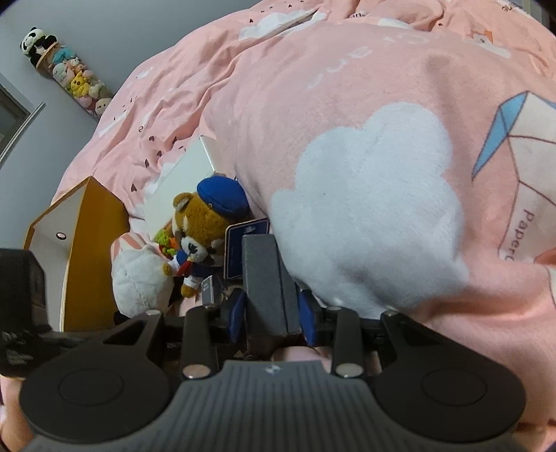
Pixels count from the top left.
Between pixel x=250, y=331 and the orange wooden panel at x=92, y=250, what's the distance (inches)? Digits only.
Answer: 11.1
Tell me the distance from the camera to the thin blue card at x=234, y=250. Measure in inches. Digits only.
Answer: 7.1
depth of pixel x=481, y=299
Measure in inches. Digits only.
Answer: 2.8
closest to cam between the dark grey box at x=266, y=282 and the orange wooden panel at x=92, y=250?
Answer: dark grey box
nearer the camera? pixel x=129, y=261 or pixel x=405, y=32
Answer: pixel x=405, y=32
